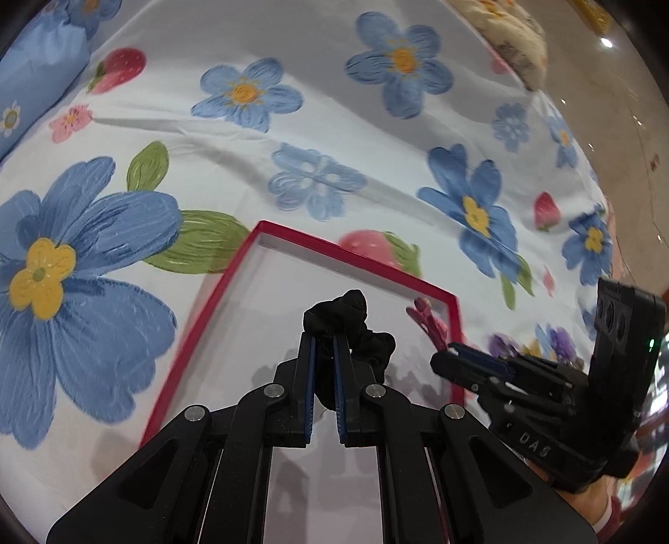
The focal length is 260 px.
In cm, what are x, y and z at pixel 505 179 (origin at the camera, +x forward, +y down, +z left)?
(41.2, -20.0, -38.3)

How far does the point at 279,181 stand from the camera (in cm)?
26.2

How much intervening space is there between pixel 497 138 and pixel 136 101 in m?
0.61

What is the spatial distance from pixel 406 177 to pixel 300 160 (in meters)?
0.17

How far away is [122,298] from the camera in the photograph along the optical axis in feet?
0.48

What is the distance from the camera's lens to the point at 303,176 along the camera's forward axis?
273 millimetres

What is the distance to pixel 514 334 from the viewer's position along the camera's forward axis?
0.936ft

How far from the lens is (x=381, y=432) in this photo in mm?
61

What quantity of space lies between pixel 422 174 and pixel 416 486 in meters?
0.41

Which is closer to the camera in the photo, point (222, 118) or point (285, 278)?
point (285, 278)

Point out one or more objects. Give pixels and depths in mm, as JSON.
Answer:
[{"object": "white bedspread", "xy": [318, 126], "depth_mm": 305}, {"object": "clip", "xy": [429, 320], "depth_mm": 163}, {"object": "shallow red-rimmed box", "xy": [335, 251], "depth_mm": 236}, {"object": "black scrunchie", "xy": [356, 322], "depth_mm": 120}]

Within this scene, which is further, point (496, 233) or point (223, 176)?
point (496, 233)

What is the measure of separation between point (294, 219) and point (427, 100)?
291 mm

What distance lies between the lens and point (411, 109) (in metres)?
0.32

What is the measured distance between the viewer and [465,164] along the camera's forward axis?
1.269 feet

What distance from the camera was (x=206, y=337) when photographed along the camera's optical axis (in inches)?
6.48

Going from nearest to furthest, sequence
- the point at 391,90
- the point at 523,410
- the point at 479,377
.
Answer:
the point at 523,410 → the point at 479,377 → the point at 391,90

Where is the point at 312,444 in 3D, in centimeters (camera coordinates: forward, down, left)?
(14.9, 11.6, 0.6)
